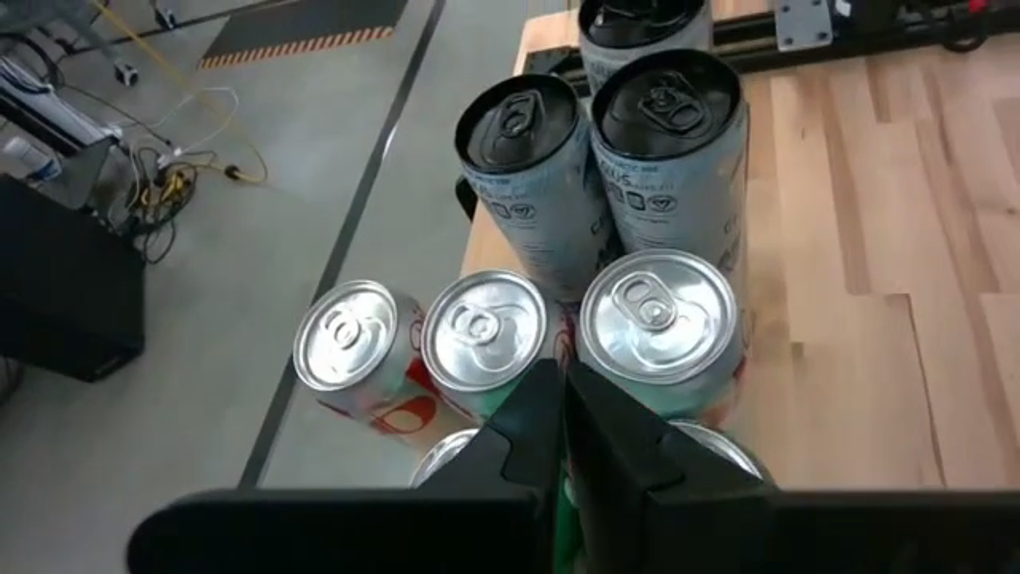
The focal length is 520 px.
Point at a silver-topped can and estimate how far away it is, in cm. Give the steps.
Pixel: (660, 343)
Edges: (580, 316), (742, 348)
Span in the image = sqrt((742 - 580)**2 + (348 - 316)**2) = 165 px
Real span ~ 5.7 cm
Depth = focal length * real span / span in the image = 520 * 5.7 / 165 = 18.0 cm
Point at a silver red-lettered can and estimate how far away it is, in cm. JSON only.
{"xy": [359, 365], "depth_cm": 21.7}
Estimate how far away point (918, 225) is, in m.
0.43
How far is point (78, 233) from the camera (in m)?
2.01
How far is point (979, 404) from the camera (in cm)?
35.6
